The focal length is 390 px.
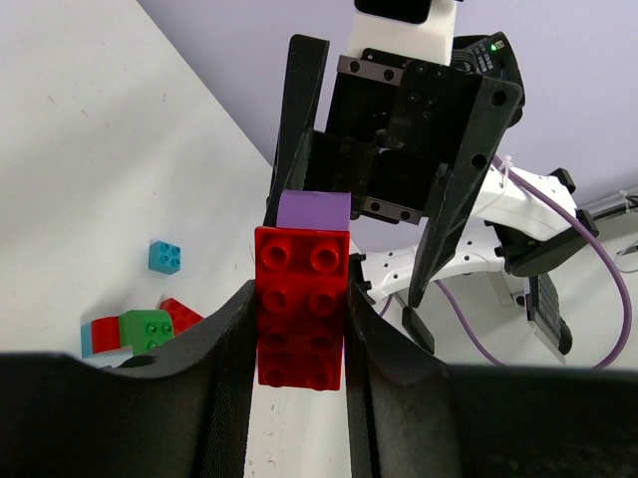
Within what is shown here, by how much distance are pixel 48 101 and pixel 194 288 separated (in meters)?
0.27

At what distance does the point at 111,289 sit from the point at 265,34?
0.49 m

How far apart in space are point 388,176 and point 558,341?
0.88 meters

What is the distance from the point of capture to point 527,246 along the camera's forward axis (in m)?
0.49

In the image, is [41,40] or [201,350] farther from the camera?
[41,40]

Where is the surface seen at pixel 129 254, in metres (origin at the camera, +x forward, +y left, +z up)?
(0.449, 0.218, -0.015)

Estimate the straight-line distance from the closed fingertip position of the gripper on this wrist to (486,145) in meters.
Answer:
0.12

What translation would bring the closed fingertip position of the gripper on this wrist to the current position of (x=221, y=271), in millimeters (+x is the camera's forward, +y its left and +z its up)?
(414, 132, -25)

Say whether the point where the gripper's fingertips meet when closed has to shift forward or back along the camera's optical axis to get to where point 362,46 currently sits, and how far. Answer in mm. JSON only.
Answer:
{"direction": "forward", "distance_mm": 71}

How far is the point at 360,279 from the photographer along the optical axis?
1.889 ft

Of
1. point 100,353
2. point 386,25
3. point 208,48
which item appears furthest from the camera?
point 208,48

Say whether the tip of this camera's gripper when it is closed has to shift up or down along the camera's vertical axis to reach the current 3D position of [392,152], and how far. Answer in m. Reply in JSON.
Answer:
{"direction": "up", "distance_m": 0.071}

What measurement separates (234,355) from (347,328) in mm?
42

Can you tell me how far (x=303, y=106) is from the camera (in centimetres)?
20.3

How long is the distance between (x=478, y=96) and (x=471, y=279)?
95.4 cm

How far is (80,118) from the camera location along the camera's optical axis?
0.46 metres

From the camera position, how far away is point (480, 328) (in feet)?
3.88

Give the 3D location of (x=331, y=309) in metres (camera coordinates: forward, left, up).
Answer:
(0.129, -0.005, -0.022)

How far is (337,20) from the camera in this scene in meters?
0.63

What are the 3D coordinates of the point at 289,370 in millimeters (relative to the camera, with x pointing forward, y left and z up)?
(139, 10, -46)

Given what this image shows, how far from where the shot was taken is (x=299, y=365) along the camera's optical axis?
0.453ft

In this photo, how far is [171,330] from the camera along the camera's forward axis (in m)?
0.37

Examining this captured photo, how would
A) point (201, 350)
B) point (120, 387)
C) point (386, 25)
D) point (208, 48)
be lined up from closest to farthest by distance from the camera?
1. point (120, 387)
2. point (201, 350)
3. point (386, 25)
4. point (208, 48)

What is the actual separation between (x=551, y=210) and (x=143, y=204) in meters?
0.49

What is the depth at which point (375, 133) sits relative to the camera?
0.24 metres

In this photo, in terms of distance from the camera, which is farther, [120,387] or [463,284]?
[463,284]
